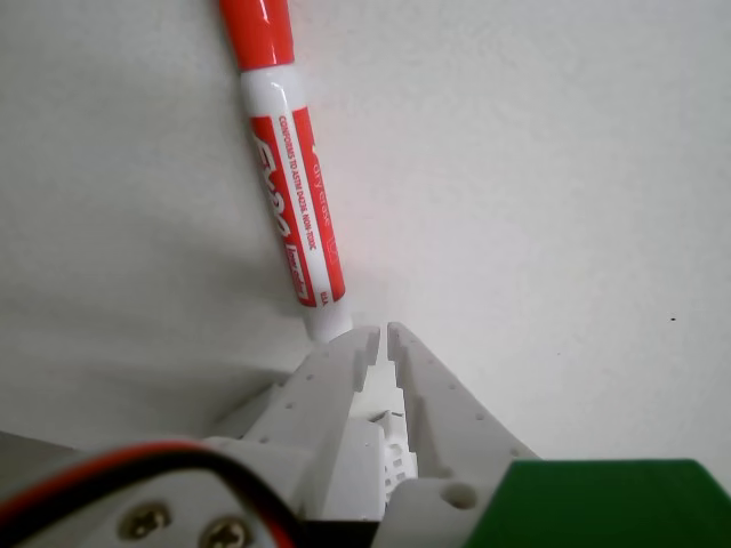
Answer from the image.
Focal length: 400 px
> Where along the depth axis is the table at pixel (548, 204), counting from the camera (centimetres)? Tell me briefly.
About 14.1 cm.
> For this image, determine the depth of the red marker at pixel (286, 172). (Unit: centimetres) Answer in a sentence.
It's roughly 12.0 cm from the lens.
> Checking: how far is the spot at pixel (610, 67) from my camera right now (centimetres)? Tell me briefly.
Approximately 12.0 cm.
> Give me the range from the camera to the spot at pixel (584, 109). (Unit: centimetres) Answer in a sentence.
I'd say 12.6 cm.
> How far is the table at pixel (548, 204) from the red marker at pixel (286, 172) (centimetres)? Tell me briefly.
Looks like 9.2 cm.
